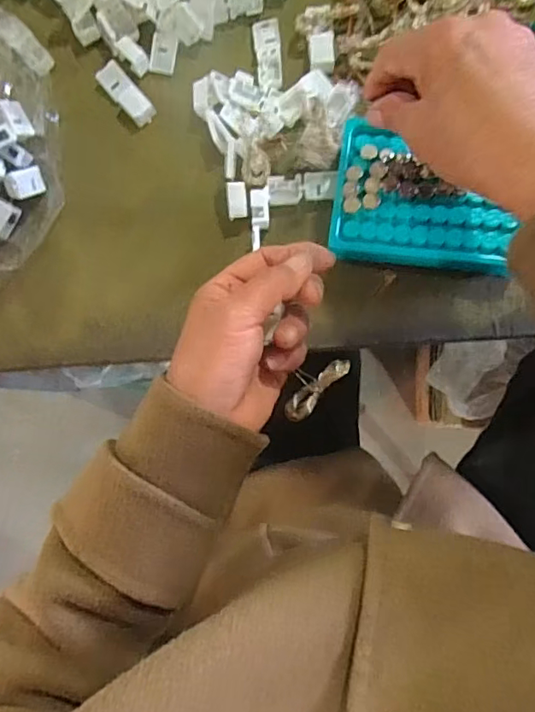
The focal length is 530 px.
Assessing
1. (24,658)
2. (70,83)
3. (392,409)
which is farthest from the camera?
(392,409)

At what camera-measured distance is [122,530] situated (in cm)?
26.7

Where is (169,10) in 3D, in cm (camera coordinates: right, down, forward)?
(-7.4, -26.2, 39.8)

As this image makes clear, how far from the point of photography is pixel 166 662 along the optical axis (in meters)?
0.20

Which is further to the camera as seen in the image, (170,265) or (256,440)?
(170,265)

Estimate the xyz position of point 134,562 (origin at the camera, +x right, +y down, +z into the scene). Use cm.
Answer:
(-6.7, 10.4, 26.5)

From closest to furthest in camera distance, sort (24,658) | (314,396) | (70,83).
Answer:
(24,658)
(314,396)
(70,83)

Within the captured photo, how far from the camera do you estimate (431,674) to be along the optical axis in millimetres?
214

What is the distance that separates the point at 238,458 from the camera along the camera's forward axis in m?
0.29

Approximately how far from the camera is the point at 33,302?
0.41 meters

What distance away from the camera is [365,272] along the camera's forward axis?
0.38m

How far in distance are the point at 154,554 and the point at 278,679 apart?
9.3 cm

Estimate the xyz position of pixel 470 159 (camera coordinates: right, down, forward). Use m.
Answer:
(0.100, -0.097, 0.258)

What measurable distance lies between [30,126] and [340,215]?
0.24m

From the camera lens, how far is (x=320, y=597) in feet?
0.76

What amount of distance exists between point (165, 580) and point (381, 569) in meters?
0.11

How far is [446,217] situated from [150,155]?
226 millimetres

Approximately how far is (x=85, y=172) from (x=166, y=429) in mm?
251

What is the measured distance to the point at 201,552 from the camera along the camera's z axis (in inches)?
11.35

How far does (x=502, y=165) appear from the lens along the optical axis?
247 mm

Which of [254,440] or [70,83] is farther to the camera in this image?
[70,83]

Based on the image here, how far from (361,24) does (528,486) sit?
385mm

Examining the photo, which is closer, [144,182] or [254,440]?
[254,440]
